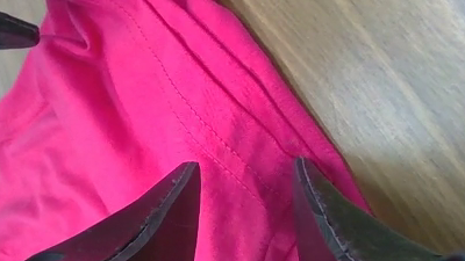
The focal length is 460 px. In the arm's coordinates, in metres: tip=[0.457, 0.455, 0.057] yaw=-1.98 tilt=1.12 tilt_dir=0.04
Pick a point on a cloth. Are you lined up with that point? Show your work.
Cloth: at (144, 78)
Spot straight below the gripper: (266, 167)
Gap right in the picture ≈ -0.062 m
Gap up in the picture ≈ 0.037 m
Picture right, in the arm's axes = (cos(yaw), sin(yaw)) = (cos(-1.98), sin(-1.98)) = (-0.398, -0.917)
Picture up, in the arm's axes = (-sin(yaw), cos(yaw)) = (0.917, -0.398)
Move = gap right × picture right + gap up × picture up = -0.062 × (-0.398, -0.917) + 0.037 × (0.917, -0.398) = (0.059, 0.042) m
Target = tip + move = (0.457, 0.455) + (0.059, 0.042) = (0.516, 0.497) m
Length of the move = √(0.059² + 0.042²) = 0.072 m
Lined up (within 0.02 m)? 0.072 ≥ 0.02, so no
